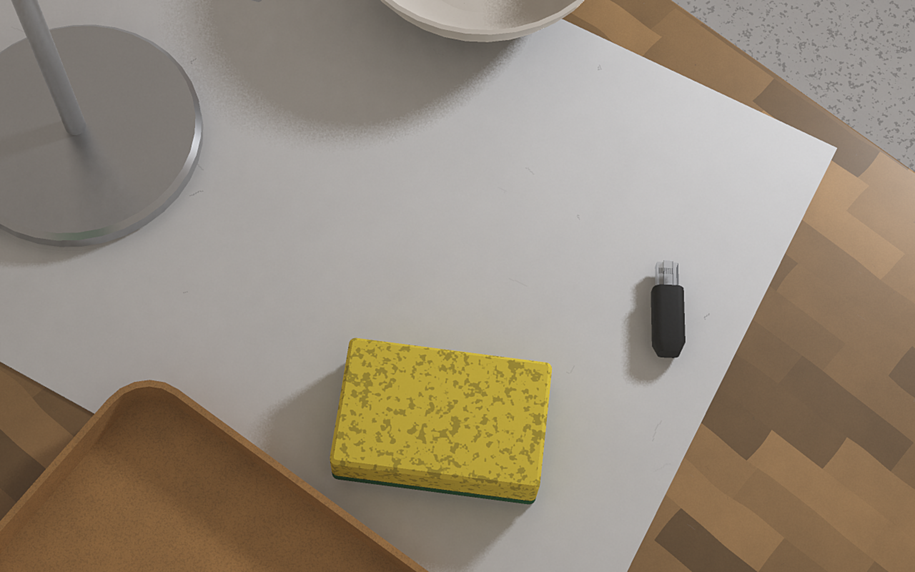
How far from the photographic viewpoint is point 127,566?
71.1 centimetres

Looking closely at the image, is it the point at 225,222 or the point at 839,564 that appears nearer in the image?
the point at 839,564

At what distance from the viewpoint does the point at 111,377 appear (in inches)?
29.70

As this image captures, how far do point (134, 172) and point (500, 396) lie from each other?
0.238 metres

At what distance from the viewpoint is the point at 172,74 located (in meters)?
0.814

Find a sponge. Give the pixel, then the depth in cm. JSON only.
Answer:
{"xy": [442, 421], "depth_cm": 72.1}

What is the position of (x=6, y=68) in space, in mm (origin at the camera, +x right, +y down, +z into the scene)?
(-253, -122, 812)

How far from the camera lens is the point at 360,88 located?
0.831m

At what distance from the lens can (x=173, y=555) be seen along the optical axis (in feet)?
2.344

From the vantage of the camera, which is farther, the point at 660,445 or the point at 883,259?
the point at 883,259

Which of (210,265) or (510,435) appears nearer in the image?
(510,435)

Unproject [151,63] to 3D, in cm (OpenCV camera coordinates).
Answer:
(-17.3, -12.6, 81.6)

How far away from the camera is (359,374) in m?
0.729

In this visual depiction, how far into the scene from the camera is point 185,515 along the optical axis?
72.3cm

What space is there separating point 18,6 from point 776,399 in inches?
16.97

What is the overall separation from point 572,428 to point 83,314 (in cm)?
26.6

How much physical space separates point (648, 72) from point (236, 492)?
1.112 ft

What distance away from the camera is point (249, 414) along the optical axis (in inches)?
29.48
